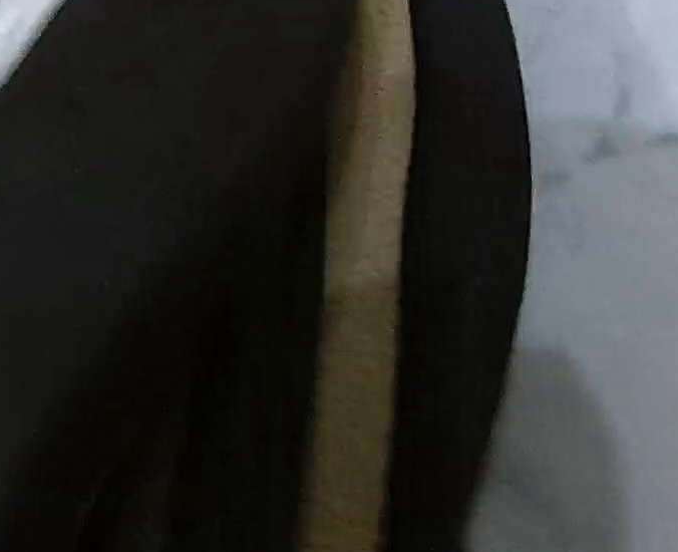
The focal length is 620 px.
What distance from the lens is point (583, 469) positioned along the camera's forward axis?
10.0 centimetres

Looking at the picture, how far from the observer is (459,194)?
116 millimetres

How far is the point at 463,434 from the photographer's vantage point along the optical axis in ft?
0.339

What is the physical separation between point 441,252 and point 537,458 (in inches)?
1.61

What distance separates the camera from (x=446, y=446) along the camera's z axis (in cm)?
10.2

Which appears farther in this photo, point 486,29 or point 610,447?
point 486,29

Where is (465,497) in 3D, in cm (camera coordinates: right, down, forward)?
(2.3, 3.7, 10.1)

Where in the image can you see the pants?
(116, 236)

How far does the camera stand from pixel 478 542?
10.6 cm

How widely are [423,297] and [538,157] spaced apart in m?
0.041

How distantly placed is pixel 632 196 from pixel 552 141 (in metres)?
0.022

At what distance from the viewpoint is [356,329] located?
10.8 centimetres

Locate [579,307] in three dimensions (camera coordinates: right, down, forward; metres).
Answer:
(0.045, 0.005, 0.110)

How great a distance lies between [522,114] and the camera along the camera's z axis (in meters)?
0.123

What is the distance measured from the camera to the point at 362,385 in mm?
106

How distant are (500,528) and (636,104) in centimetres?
8.6

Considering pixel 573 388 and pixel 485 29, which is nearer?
pixel 573 388
